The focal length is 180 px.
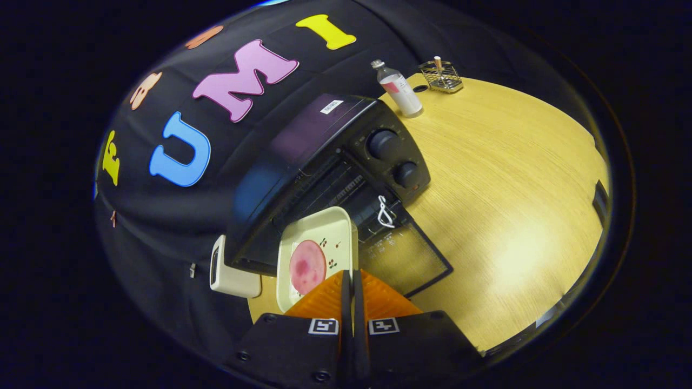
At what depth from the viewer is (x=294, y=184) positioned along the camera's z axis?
0.179 m

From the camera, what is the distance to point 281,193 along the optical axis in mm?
181

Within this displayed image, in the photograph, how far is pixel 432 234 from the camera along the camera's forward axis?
0.248 metres

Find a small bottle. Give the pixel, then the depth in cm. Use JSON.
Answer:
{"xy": [398, 89], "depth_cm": 31.7}

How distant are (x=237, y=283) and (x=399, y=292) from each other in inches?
17.82

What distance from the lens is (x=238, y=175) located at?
2.107ft

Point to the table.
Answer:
[514,189]

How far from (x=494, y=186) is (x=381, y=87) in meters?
0.737

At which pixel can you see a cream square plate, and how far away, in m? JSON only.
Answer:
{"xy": [318, 226], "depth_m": 0.212}

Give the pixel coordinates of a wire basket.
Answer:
[440,75]

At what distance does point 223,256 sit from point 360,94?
87.7cm

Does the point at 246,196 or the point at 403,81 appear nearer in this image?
the point at 246,196

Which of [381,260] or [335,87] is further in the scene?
[335,87]

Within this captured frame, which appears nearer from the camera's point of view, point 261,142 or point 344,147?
point 344,147

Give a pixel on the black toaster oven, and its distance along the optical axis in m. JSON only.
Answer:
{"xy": [303, 151], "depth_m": 0.187}

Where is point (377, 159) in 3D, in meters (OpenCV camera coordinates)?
(0.029, -0.055, 0.194)

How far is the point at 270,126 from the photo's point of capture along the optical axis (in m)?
0.591

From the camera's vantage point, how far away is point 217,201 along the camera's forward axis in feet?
2.129

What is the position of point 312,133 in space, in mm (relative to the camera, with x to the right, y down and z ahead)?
(-47, -96, 197)

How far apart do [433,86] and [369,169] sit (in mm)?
446

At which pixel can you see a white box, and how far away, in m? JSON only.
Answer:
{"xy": [232, 273], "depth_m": 0.393}

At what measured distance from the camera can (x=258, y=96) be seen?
493 millimetres

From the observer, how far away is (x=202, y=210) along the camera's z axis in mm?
626
